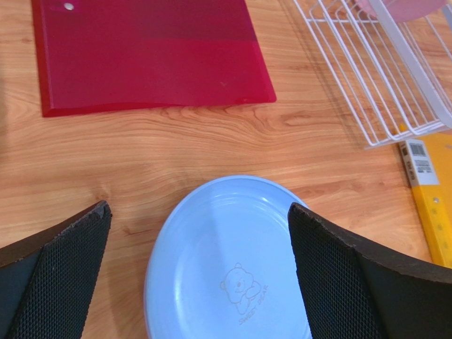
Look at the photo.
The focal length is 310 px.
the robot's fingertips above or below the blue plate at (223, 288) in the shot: Above
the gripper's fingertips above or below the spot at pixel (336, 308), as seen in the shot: Above
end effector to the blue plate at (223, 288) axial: 1 centimeter
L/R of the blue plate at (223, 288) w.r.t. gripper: Right
